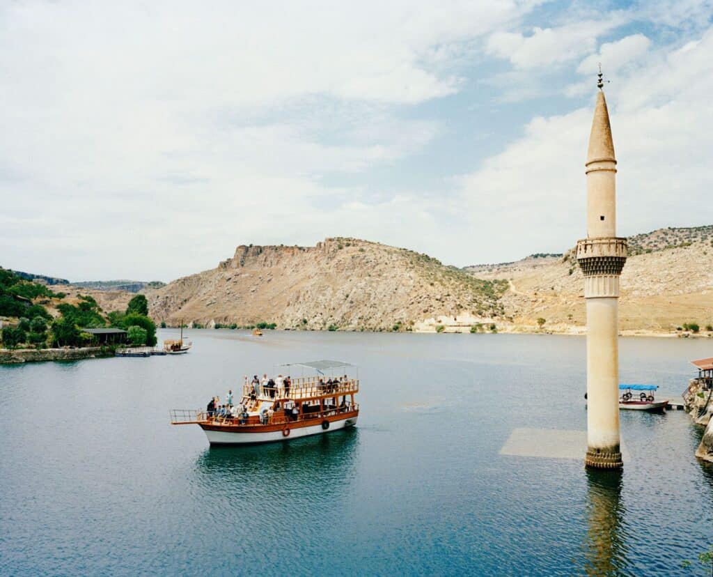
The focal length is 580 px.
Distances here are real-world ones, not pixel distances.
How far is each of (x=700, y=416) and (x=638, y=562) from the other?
89.6 feet

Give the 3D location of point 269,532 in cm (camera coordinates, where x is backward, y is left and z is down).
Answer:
(-2481, 373, 1037)

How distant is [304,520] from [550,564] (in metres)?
10.5

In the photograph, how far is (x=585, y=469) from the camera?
3031 centimetres

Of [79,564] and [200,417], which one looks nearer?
[79,564]

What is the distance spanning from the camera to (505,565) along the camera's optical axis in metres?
21.5

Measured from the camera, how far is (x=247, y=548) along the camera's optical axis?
23.3 meters

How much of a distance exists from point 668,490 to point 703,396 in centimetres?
2030

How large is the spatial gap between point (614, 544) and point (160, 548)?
1805 cm

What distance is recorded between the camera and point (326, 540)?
24.0m

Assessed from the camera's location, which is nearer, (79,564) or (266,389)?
(79,564)

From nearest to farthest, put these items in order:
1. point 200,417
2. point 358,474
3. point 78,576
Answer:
point 78,576
point 358,474
point 200,417

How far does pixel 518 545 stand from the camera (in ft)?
75.8

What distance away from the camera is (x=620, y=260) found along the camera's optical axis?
2797 centimetres

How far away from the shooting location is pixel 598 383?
90.7 feet

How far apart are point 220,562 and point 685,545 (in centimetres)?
1795

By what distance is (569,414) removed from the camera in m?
47.4

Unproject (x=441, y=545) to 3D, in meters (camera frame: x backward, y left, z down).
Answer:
(-23.23, -3.41, 10.27)

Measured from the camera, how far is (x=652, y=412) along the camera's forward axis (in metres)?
47.9

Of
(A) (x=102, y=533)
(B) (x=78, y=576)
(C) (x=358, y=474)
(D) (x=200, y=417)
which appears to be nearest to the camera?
(B) (x=78, y=576)

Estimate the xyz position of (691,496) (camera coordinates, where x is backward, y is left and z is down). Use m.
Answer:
(-27.59, -15.86, 9.85)

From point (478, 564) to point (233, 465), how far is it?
17474mm

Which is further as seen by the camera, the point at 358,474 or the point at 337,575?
the point at 358,474
